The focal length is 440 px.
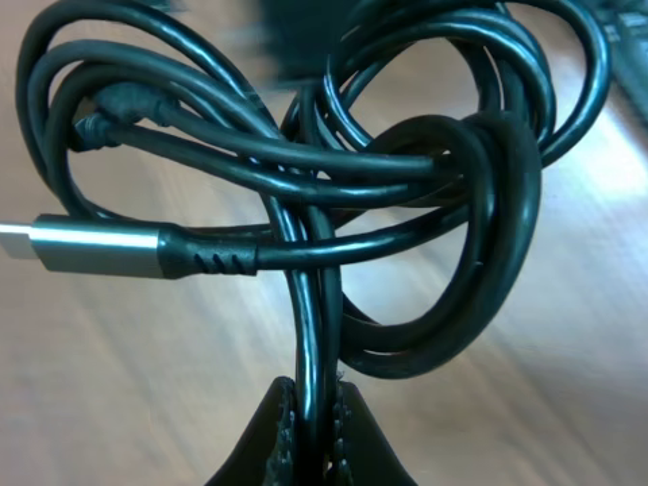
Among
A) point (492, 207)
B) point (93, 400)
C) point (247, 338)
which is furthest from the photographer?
point (93, 400)

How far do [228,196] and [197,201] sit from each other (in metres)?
0.031

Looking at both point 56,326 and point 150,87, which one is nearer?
point 150,87

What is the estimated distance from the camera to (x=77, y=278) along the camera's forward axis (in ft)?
1.381

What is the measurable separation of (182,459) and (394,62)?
0.393m

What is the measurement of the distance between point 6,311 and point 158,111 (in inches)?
18.13

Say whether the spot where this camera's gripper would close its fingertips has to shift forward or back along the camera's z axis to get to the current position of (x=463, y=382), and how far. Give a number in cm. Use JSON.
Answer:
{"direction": "forward", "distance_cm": 25.1}

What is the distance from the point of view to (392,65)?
370mm

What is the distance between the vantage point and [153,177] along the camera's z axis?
410mm

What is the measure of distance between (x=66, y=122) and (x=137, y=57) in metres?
0.030

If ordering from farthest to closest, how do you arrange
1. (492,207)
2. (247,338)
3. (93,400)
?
(93,400) → (247,338) → (492,207)

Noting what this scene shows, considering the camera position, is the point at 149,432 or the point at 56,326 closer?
the point at 149,432

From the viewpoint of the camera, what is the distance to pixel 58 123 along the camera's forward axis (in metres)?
0.099

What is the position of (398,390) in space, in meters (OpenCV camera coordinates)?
(0.061, 0.120, 0.355)

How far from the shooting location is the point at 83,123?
9.9 centimetres

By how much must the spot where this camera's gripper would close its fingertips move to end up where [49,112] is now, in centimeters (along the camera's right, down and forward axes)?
(-6.3, -6.4, 0.6)

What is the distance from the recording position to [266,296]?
381 millimetres

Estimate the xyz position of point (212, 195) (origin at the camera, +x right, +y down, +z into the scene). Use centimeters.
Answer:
(-10.1, -4.3, 39.7)

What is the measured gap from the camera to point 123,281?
410 millimetres

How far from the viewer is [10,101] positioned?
1.468 ft

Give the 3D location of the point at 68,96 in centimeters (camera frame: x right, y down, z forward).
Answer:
(-5.5, -3.1, 9.3)

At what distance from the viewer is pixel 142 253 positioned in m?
0.089

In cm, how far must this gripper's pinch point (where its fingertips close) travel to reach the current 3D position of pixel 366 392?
28.2

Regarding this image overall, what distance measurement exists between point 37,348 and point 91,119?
421 mm

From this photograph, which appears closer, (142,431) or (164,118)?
(164,118)

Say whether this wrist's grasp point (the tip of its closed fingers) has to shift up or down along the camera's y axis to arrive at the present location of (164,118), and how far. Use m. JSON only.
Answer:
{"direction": "up", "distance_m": 0.059}
